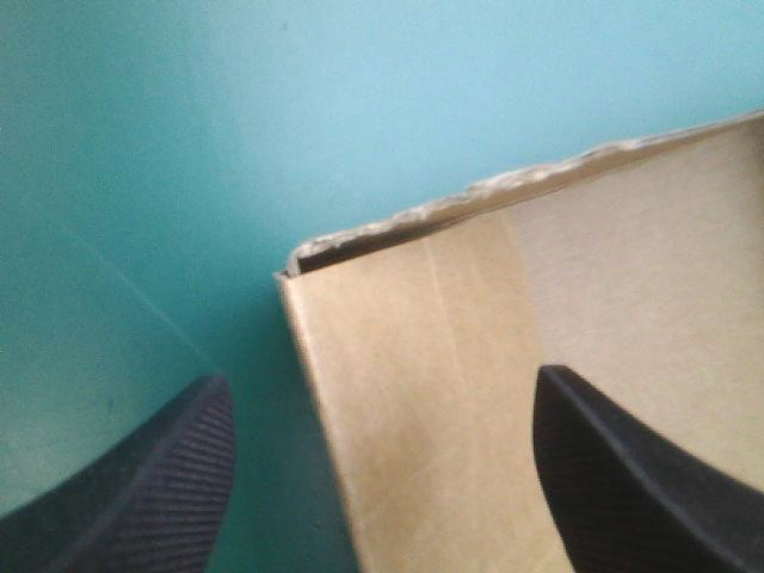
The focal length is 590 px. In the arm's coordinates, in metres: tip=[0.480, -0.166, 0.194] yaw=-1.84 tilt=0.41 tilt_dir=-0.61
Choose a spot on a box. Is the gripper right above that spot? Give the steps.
Box: pixel (611, 262)
Going straight down, the gripper lands at: (343, 348)
Error right in the image ≈ 0.105 m
Error up in the image ≈ 0.030 m
Image right, in the arm's axes = (cos(yaw), sin(yaw)) = (cos(-1.84), sin(-1.84)) = (-0.266, -0.964)
Image up, in the arm's axes = (-sin(yaw), cos(yaw)) = (0.964, -0.266)
Move = error right × image right + error up × image up = 0.105 × (-0.266, -0.964) + 0.030 × (0.964, -0.266) = (0.001, -0.109) m
Goal = tip + move = (0.480, -0.166) + (0.001, -0.109) = (0.481, -0.275) m
Distance to move = √(0.001² + (-0.109)²) = 0.109 m
Lined up (within 0.02 m)? 0.109 ≥ 0.02, so no
